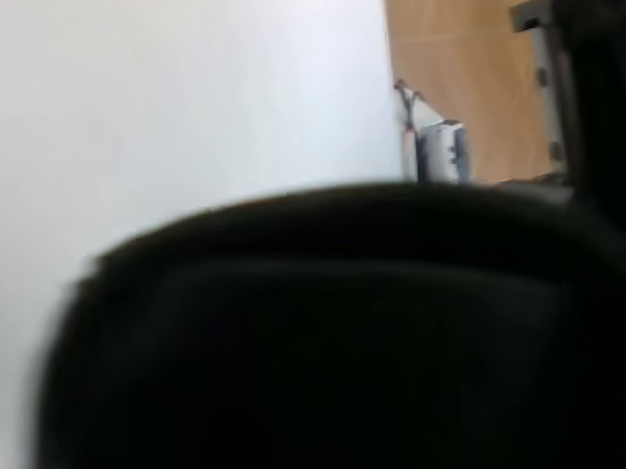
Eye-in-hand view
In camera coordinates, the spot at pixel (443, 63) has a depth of 277.5 centimeters.
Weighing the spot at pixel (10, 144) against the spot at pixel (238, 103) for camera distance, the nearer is the spot at pixel (10, 144).
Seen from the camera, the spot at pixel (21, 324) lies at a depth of 44.9 centimeters.
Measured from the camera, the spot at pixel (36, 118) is 46.4 centimeters away.
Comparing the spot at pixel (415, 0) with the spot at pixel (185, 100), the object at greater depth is the spot at pixel (415, 0).
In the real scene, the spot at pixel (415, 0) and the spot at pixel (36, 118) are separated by 224.7 centimeters, point to point.
